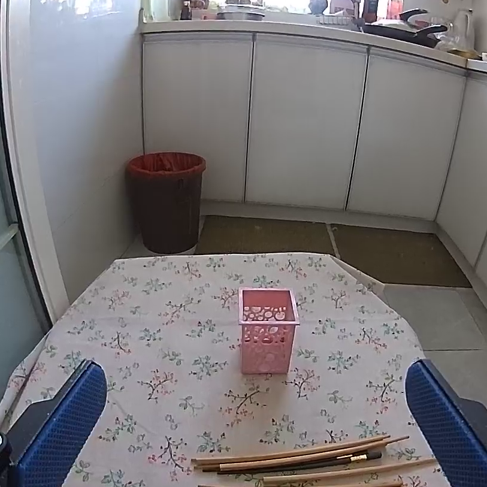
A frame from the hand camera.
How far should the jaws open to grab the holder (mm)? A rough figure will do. around 70 mm
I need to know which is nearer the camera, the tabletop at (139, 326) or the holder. the holder
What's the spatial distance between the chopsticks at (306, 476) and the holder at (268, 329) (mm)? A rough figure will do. around 193 mm
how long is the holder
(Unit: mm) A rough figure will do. around 124 mm
